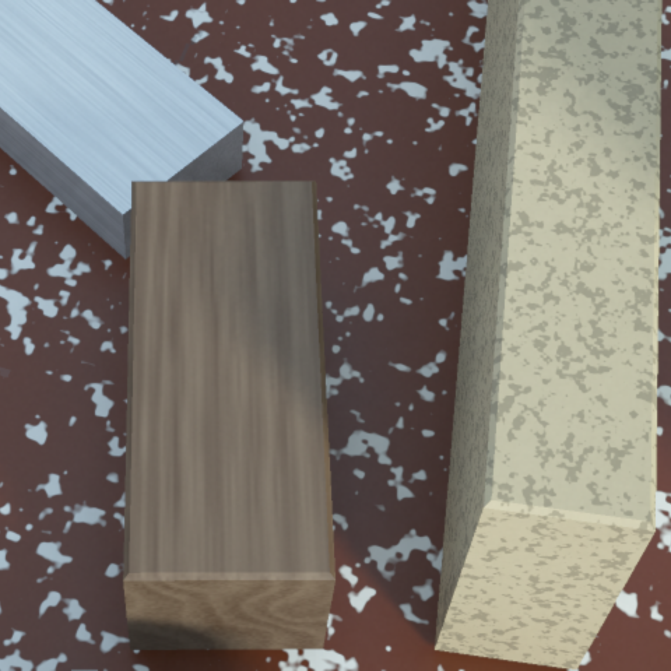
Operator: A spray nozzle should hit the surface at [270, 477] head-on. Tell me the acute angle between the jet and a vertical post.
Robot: 0°
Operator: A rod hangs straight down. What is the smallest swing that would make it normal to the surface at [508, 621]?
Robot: 90°
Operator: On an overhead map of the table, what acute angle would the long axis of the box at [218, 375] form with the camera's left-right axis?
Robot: 87°
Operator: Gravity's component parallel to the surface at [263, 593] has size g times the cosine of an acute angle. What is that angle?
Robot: 0°
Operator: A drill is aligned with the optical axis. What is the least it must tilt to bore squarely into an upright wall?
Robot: 59°
